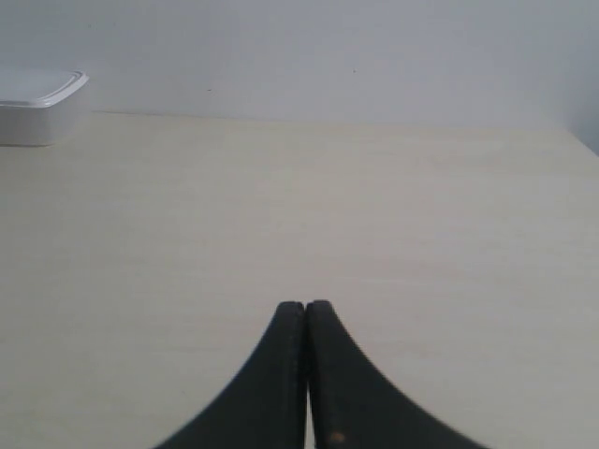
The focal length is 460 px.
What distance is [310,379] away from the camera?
0.321ft

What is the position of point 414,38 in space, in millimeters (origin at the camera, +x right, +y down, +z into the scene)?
(153, -221, 612)

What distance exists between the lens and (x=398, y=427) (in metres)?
0.064

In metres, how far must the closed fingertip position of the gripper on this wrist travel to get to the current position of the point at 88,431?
0.223

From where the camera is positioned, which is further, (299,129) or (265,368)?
(299,129)

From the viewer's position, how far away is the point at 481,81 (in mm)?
650

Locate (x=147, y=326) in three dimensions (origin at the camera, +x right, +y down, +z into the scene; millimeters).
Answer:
(-111, 89, 341)

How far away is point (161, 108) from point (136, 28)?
108mm

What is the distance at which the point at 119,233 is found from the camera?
0.430 m

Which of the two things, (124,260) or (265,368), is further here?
(124,260)

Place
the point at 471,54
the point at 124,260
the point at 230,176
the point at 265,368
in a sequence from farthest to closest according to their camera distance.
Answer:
the point at 471,54, the point at 230,176, the point at 124,260, the point at 265,368

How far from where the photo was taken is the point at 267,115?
2.167 ft

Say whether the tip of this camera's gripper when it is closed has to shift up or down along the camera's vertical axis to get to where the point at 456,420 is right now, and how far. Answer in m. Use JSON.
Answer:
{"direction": "down", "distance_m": 0.102}

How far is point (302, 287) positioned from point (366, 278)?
57 millimetres

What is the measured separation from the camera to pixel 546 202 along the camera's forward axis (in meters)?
0.525

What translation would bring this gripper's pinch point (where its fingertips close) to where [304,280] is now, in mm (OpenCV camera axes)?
(4, 29, 271)

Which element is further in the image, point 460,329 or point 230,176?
point 230,176

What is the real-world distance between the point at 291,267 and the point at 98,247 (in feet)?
0.565

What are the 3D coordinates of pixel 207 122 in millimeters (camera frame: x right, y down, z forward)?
(-128, -118, 648)

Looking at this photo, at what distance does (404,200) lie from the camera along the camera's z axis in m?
0.509

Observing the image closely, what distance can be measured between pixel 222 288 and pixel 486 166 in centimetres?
38.4

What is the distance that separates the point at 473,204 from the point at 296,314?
1.472ft

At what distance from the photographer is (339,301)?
0.373 m

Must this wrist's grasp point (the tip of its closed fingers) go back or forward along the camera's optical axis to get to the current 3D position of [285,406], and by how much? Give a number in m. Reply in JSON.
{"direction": "back", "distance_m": 0.048}

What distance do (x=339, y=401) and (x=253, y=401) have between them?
0.045 feet

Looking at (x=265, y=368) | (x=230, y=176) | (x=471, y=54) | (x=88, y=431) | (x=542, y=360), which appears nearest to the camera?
(x=265, y=368)

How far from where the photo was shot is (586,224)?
0.493 m
